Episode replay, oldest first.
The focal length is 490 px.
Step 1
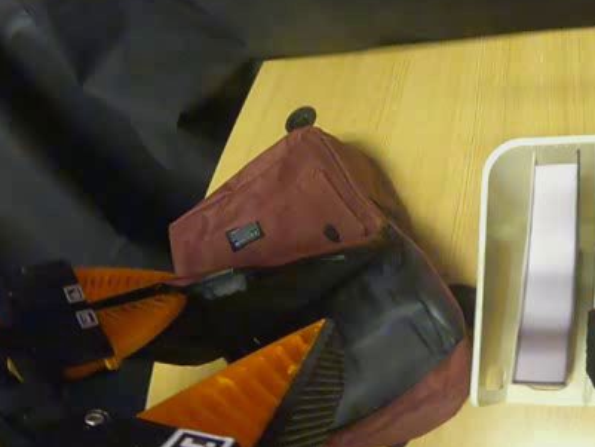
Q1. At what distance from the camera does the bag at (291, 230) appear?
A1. ~52.8 centimetres

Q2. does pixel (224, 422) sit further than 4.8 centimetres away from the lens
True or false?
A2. True

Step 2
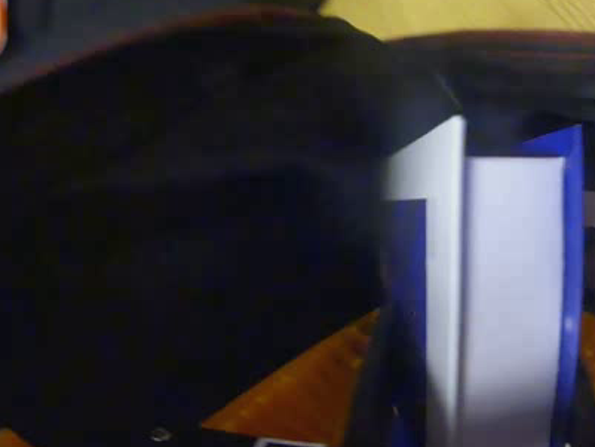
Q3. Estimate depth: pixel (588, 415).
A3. ~8.4 centimetres

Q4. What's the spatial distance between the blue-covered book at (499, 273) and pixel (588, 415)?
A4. ~4.3 centimetres

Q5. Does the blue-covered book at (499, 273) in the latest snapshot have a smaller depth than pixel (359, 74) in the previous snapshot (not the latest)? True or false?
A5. True

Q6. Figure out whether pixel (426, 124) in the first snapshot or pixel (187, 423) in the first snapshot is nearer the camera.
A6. Pixel (187, 423) in the first snapshot

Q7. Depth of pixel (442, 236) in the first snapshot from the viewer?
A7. ~52.6 centimetres

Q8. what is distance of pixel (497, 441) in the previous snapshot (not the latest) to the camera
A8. ~40.9 centimetres

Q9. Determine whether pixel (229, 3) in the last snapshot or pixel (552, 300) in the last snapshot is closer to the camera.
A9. Pixel (552, 300) in the last snapshot

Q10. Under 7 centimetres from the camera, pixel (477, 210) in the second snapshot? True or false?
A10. False

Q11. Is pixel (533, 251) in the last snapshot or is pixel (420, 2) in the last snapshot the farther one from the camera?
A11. Pixel (420, 2) in the last snapshot

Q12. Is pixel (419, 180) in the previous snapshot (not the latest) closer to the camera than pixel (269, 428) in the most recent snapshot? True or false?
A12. False

